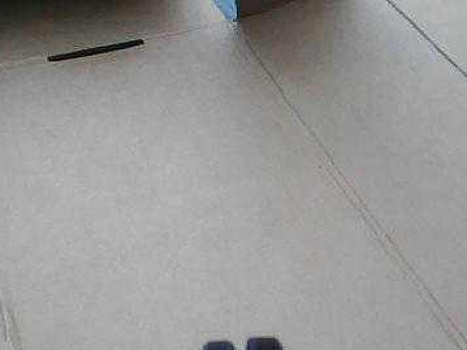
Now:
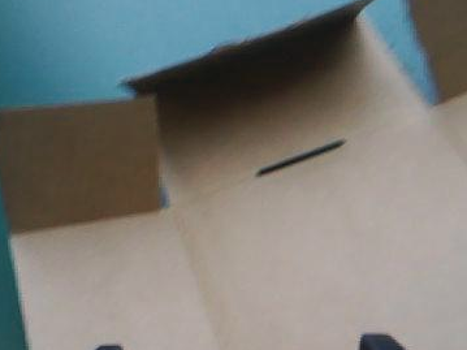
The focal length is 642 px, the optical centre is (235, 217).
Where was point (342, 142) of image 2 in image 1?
[140, 42]
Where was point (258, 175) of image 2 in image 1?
[49, 60]
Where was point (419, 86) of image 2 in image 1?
[220, 6]
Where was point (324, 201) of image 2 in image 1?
[117, 83]
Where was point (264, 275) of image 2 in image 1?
[43, 138]
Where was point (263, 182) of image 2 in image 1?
[53, 67]
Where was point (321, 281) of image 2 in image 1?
[105, 145]
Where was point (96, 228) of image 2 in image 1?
out of view
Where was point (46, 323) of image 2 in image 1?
out of view
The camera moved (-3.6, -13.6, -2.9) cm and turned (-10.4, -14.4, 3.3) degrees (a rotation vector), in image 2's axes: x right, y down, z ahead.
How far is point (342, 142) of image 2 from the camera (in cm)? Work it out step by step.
In image 1: (140, 42)
Lens distortion: small
Without the rotation = (140, 42) rotated by (10.4, 14.4, -3.3) degrees = (288, -88)
Shift in y = -88 - 142 = -230 px
Pixels from centre = -88 - 217 = -305 px
Depth = (focal length * move down - pixels from centre * move ahead) / shift = (642 * (-13.6) - (-305) * (-2.9)) / (-230) = (-8731.2 - 884.5) / (-230) = -9615.7 / (-230) = 41.8 cm
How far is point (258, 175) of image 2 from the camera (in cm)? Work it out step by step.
In image 1: (49, 60)
Lens distortion: small
Without the rotation = (49, 60) rotated by (10.4, 14.4, -3.3) degrees = (197, -55)
Shift in y = -55 - 175 = -230 px
Pixels from centre = -55 - 217 = -272 px
Depth = (focal length * move down - pixels from centre * move ahead) / shift = (642 * (-13.6) - (-272) * (-2.9)) / (-230) = (-8731.2 - 788.8) / (-230) = -9520 / (-230) = 41.4 cm
